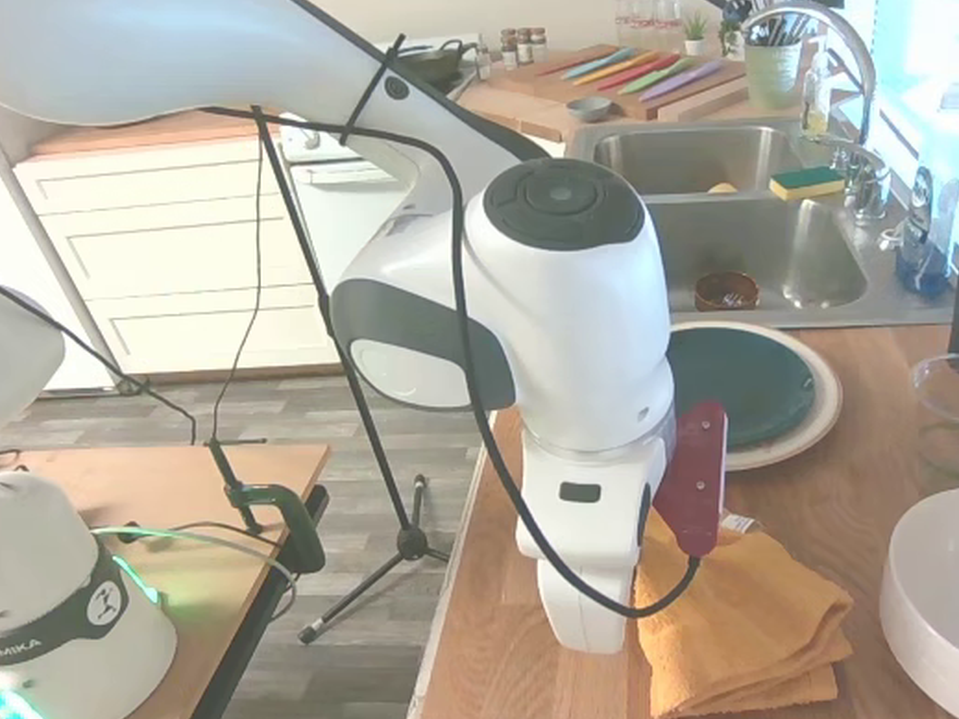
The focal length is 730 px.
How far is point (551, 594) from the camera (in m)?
0.389
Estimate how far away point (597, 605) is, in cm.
38.4
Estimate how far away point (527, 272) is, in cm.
31.2
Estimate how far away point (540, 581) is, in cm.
38.8
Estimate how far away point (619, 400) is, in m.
0.360
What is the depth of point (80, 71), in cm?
32.1
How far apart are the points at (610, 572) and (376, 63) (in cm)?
30.9
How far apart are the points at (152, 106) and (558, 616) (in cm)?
33.9
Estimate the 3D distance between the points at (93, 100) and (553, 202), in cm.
22.1
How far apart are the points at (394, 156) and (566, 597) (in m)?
0.273
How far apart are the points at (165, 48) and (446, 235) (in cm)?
15.7
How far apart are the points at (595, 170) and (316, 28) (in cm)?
18.3
